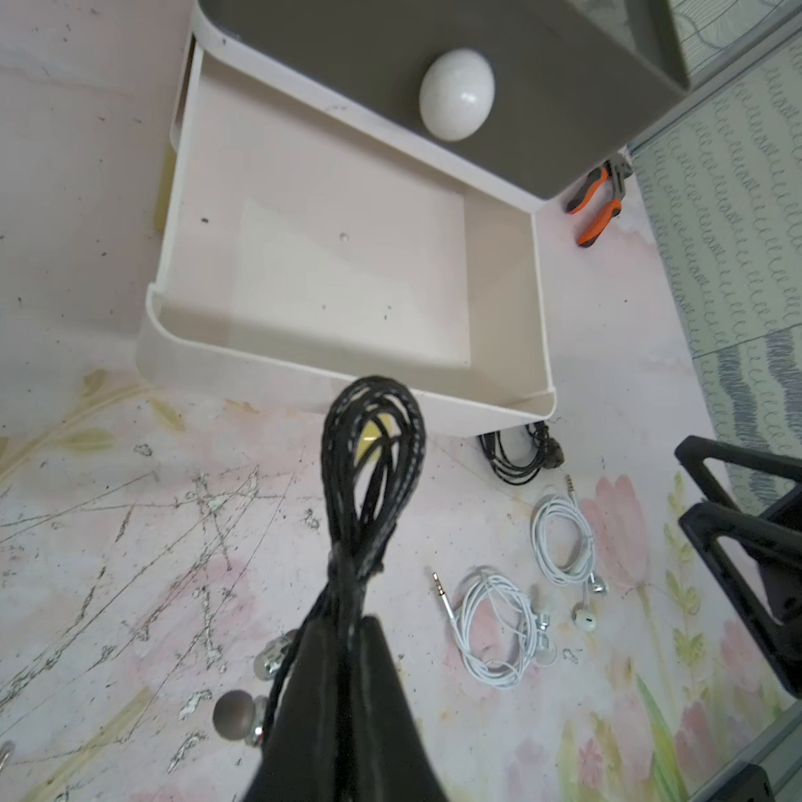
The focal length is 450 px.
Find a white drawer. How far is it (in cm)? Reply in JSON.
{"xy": [343, 265], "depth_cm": 25.7}
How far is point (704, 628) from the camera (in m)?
0.461
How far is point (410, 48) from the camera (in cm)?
17.3
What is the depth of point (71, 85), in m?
0.293
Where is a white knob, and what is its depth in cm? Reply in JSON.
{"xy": [458, 85], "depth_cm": 16.9}
